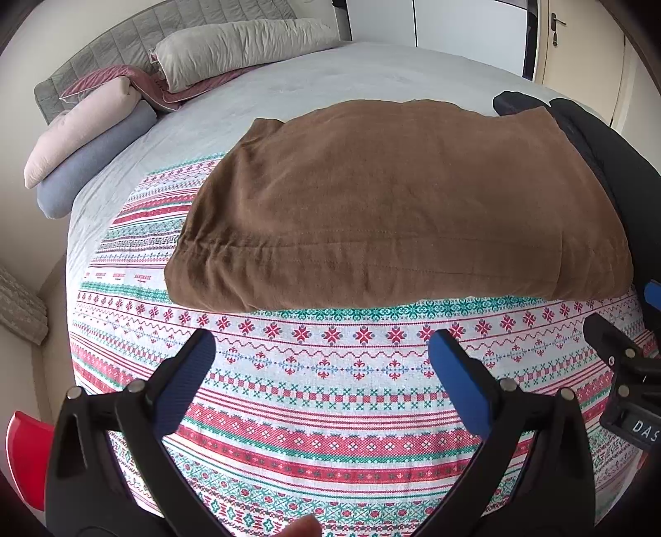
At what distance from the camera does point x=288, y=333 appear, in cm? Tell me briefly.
The depth of point x=288, y=333 is 22.0cm.
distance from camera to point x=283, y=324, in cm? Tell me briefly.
The estimated depth of point x=283, y=324 from the camera is 22.6cm.
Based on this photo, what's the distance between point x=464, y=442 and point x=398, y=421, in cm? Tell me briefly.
The vector from point x=464, y=442 to point x=398, y=421 has a length of 6.1cm.
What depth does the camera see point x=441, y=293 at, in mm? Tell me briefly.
From the lens, point x=441, y=293 is about 195mm away.
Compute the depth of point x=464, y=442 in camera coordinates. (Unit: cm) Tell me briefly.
The depth of point x=464, y=442 is 13.8cm.
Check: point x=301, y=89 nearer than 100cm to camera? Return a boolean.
true
